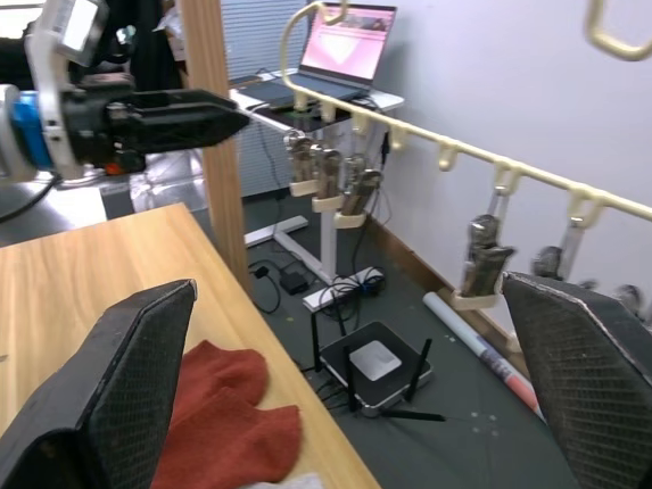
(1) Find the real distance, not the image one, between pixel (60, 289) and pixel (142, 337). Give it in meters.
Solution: 0.542 m
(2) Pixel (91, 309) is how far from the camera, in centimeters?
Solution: 50.2 cm
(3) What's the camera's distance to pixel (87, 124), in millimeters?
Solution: 268 mm
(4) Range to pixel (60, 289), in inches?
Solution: 20.8 in
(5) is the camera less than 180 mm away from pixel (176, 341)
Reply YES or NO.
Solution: YES
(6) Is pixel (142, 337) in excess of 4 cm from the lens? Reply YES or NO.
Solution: YES
